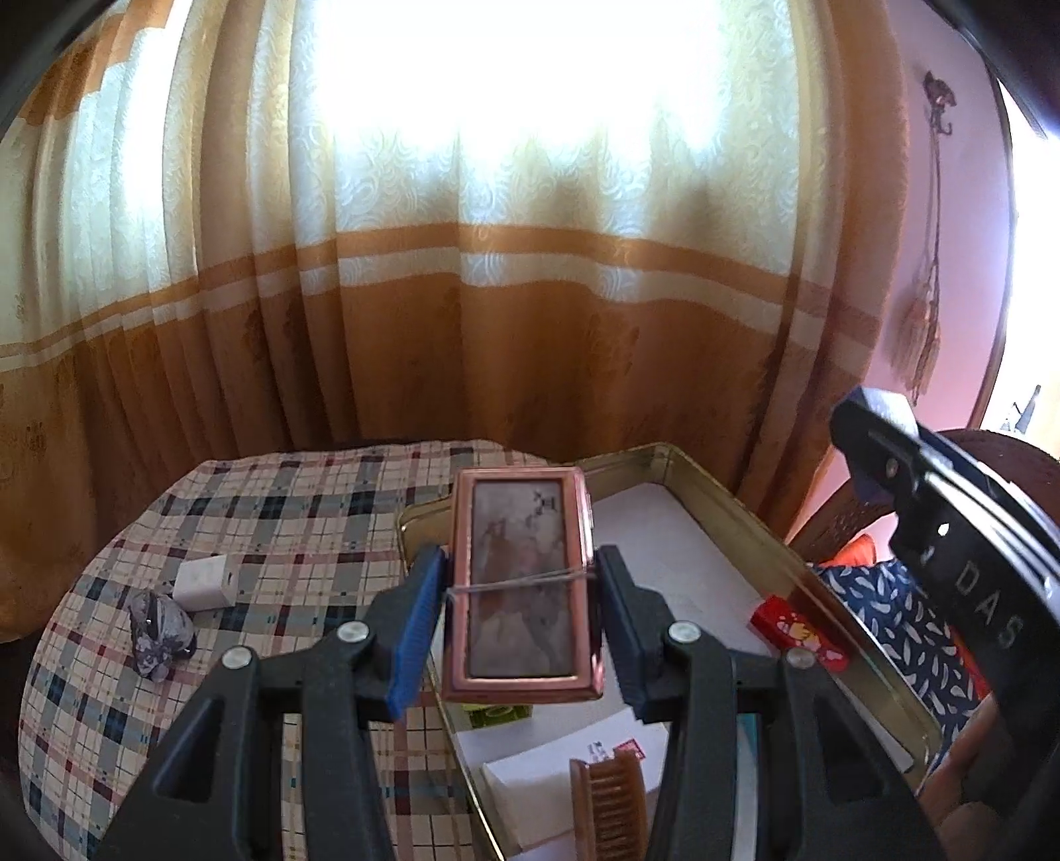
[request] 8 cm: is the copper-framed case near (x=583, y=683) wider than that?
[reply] No
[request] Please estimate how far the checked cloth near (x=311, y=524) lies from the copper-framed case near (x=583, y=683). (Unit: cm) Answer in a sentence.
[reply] The copper-framed case near (x=583, y=683) lies at a distance from the checked cloth near (x=311, y=524) of about 26.8 cm.
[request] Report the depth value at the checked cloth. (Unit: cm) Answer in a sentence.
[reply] The checked cloth has a depth from the camera of 28.8 cm.
